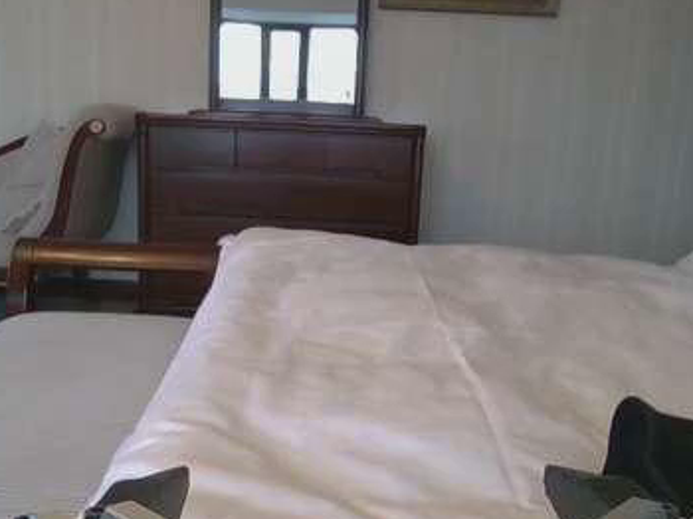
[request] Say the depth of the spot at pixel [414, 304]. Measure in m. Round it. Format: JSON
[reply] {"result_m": 1.1}
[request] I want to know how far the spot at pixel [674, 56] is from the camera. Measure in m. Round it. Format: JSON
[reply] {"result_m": 3.6}
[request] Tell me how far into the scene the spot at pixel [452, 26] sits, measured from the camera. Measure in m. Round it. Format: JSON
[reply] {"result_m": 3.6}
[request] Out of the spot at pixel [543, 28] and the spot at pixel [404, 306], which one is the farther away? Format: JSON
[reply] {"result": "spot at pixel [543, 28]"}
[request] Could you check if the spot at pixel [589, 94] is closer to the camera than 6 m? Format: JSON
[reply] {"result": true}
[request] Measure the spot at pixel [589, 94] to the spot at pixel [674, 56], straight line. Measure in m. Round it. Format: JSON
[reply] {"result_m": 0.4}
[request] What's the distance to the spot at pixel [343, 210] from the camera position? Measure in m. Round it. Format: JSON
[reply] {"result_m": 3.2}
